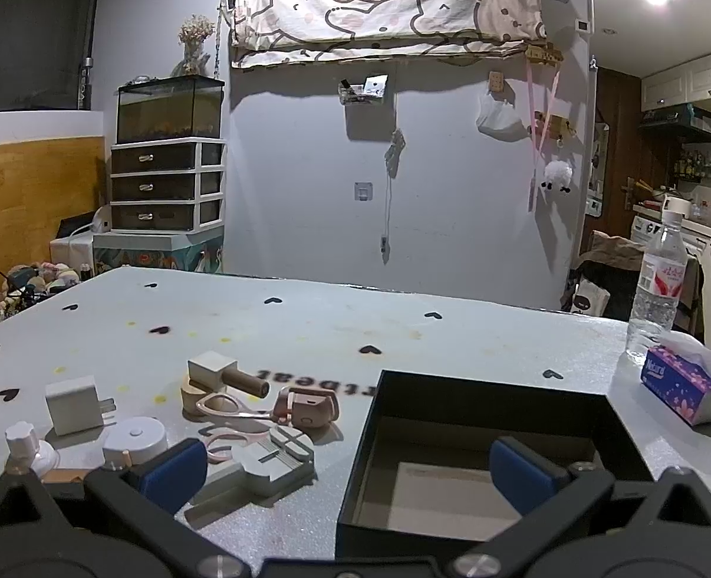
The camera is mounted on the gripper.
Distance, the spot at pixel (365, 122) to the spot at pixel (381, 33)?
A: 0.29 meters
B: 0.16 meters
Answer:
A: 0.29 meters
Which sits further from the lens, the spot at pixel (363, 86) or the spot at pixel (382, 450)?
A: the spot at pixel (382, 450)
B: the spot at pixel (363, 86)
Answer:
B: the spot at pixel (363, 86)
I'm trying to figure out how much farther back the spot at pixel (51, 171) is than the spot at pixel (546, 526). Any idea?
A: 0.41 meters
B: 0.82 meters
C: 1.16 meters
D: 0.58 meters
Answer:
C: 1.16 meters
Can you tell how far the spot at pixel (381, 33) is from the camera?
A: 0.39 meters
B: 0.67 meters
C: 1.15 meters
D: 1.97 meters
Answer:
C: 1.15 meters
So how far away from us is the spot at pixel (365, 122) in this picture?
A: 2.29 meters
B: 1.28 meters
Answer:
B: 1.28 meters
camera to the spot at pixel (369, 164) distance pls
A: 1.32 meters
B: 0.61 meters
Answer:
A: 1.32 meters
